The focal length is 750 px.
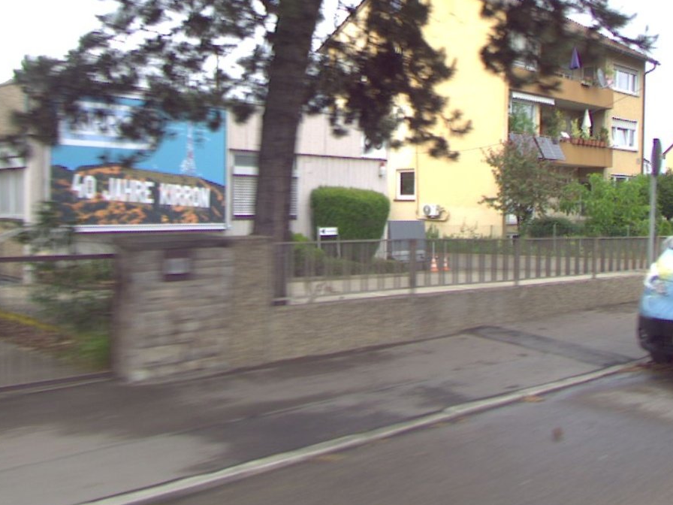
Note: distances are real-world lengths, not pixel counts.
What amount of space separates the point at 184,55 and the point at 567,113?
30.1 metres

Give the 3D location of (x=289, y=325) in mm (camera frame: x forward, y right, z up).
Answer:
(7224, -463, -677)

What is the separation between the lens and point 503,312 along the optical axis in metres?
9.86

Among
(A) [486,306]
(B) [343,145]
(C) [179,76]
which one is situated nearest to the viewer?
(A) [486,306]

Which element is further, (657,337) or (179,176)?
(179,176)

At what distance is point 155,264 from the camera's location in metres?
6.09

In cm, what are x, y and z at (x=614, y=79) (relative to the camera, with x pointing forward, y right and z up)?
(3479, 1256, 761)

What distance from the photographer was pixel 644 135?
40.1 meters

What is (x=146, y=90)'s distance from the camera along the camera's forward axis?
33.2 ft

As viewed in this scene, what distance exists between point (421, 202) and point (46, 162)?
19607 millimetres

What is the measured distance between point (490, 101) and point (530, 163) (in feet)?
13.9

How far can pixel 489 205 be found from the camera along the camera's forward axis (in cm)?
3077

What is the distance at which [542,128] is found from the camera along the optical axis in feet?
112

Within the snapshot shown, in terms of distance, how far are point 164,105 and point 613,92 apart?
30771 millimetres

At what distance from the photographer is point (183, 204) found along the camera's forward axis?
19102 millimetres

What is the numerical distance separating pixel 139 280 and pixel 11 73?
466 cm

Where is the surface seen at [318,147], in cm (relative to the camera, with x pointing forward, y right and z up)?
(2262, -59, 307)

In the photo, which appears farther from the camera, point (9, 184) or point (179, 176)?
point (179, 176)

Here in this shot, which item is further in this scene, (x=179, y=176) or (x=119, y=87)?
(x=179, y=176)

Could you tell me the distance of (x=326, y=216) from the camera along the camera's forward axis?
22136mm

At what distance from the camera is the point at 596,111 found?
37.6 metres

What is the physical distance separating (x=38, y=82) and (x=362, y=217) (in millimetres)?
13514

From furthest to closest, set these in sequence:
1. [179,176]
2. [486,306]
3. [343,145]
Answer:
[343,145] → [179,176] → [486,306]
